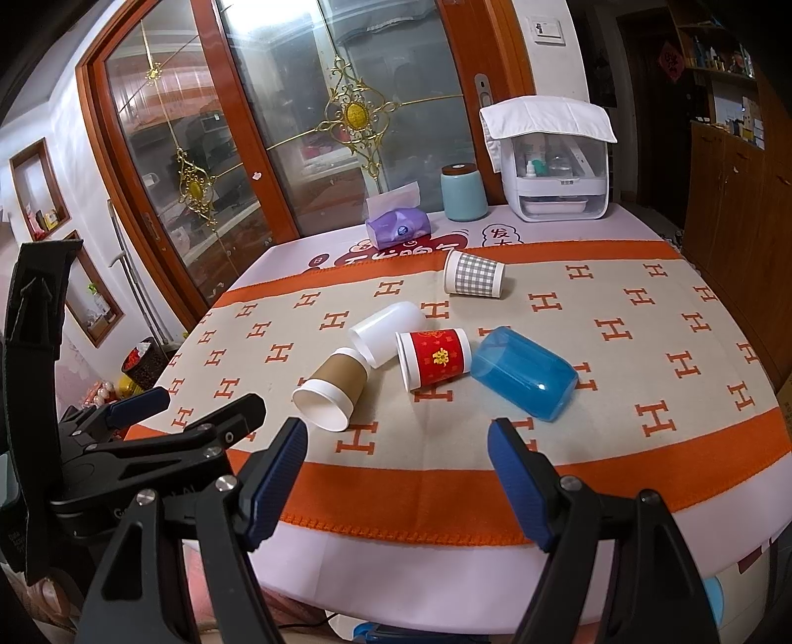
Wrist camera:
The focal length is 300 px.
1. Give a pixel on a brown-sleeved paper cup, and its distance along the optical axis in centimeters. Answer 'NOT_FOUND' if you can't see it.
<330, 392>, 31 cm
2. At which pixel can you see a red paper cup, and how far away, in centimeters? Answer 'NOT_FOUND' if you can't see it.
<436, 359>, 32 cm
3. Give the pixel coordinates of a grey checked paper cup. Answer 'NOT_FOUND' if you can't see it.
<474, 281>
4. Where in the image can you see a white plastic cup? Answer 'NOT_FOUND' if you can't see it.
<386, 332>
